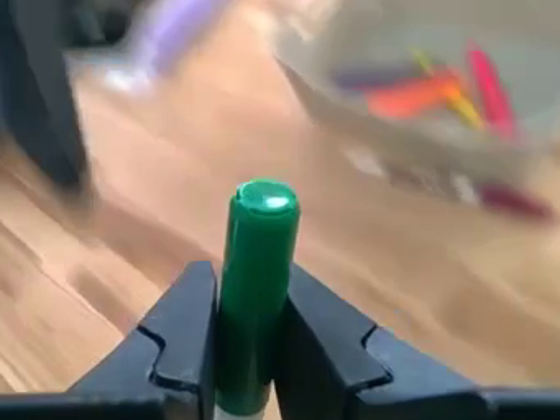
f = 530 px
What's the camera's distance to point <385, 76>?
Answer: 17.1 inches
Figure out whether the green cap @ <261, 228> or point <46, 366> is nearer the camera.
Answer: The green cap @ <261, 228>
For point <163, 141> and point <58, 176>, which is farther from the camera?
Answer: Point <163, 141>
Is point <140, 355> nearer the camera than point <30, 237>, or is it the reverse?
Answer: Point <140, 355>
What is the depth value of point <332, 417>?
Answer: 2.7 inches
